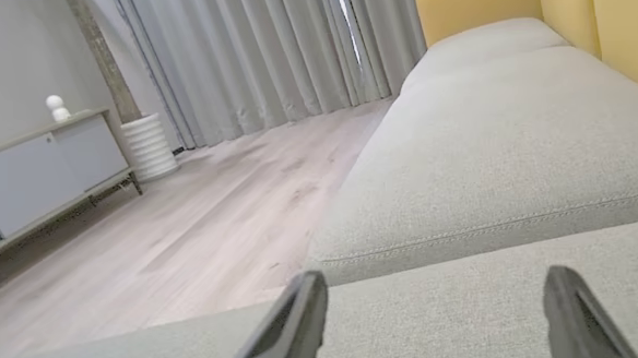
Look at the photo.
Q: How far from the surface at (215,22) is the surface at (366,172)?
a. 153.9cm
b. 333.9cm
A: b. 333.9cm
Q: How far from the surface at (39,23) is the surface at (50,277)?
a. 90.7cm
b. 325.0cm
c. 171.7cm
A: c. 171.7cm
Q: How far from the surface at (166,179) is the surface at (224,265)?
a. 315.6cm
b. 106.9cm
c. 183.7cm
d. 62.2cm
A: c. 183.7cm
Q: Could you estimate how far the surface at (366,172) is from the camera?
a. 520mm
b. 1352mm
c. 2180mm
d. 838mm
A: d. 838mm
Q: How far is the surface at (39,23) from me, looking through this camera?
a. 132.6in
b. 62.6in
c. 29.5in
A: a. 132.6in
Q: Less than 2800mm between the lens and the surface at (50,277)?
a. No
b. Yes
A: b. Yes
